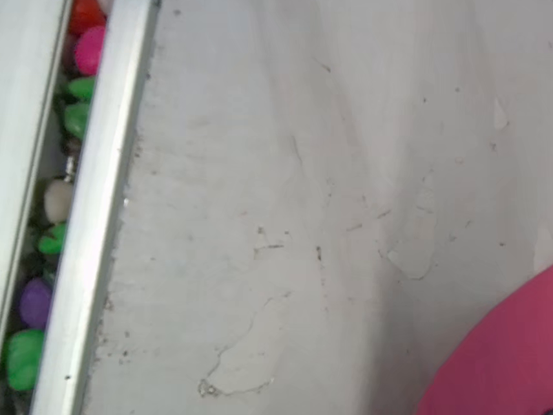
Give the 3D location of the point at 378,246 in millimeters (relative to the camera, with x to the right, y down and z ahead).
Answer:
(30, 11, 126)

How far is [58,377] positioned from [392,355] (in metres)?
0.085

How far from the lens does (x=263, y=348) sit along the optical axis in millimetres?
123

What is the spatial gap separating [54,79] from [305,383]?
0.095 m

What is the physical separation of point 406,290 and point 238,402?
5.5 centimetres

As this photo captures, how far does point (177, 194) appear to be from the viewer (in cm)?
12.8

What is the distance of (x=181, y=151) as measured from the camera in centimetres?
12.9

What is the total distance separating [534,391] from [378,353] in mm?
53

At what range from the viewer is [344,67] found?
0.434ft

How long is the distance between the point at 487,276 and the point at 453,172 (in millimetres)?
33

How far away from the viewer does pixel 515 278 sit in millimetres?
125

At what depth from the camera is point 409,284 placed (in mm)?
125

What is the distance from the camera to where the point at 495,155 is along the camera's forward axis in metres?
0.130

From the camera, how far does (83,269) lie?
0.127 m

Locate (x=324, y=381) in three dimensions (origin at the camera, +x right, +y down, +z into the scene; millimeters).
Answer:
(14, 46, 121)

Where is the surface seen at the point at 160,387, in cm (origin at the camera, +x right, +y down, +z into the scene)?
(-2.8, 4.4, 12.2)

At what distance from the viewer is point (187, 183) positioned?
128 millimetres

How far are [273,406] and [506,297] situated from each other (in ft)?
0.254
